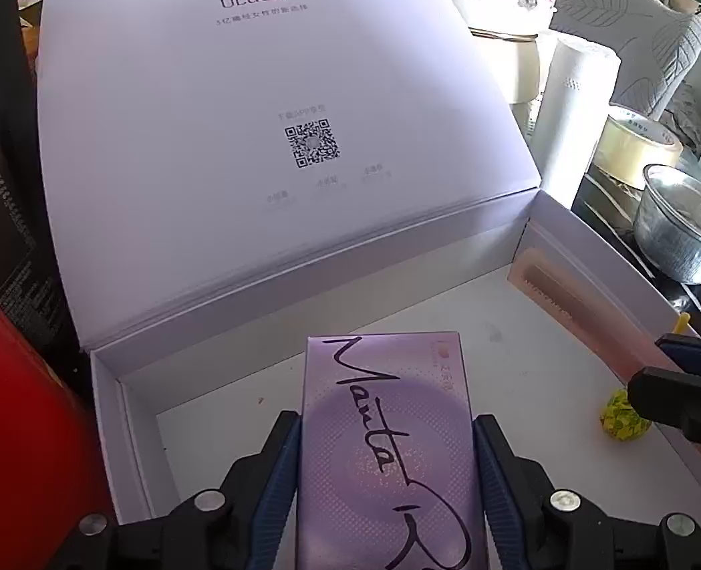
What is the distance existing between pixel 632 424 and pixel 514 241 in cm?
11.6

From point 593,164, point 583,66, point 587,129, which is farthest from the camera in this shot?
point 593,164

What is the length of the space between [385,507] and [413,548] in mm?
13

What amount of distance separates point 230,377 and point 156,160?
0.324 feet

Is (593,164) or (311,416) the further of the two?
(593,164)

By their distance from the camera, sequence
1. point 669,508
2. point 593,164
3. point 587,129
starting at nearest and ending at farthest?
point 669,508, point 587,129, point 593,164

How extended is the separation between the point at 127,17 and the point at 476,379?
0.792 ft

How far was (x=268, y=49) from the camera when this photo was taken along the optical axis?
15.9 cm

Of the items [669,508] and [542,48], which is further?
[542,48]

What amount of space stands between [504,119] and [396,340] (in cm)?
13.6

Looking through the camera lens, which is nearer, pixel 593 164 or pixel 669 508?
pixel 669 508

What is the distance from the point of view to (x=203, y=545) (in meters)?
0.062

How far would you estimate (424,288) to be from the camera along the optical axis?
20.3 centimetres

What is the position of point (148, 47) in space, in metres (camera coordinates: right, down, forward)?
(-0.091, -0.106, 0.144)

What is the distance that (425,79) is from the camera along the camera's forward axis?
0.177 meters

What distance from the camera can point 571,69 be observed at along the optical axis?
182 mm

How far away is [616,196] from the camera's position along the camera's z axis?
297 millimetres

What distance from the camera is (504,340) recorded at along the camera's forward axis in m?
0.194

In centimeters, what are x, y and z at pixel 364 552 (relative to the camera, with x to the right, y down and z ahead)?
(0.2, 6.5, 8.5)

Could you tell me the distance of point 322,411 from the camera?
11.3cm

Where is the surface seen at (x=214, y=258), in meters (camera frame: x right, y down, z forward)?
(-0.050, -0.010, 0.144)

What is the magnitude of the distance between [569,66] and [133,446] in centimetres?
27.4

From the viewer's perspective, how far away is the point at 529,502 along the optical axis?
0.072m
